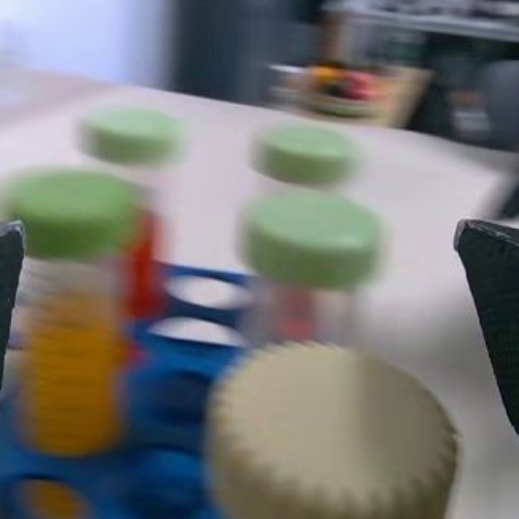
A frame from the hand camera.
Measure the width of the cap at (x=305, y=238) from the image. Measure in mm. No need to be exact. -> 33 mm.
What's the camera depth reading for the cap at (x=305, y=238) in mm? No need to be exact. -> 149 mm.
